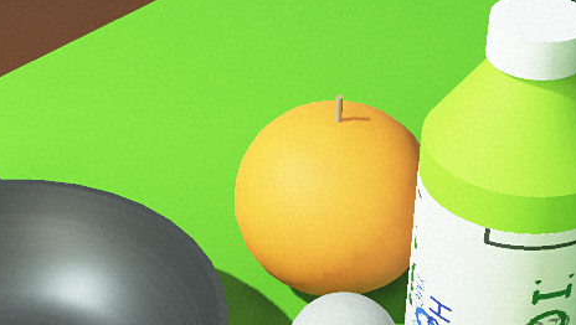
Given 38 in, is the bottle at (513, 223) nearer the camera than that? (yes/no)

yes

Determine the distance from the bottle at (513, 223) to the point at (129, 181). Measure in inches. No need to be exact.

9 in

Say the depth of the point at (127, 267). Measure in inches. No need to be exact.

19 in

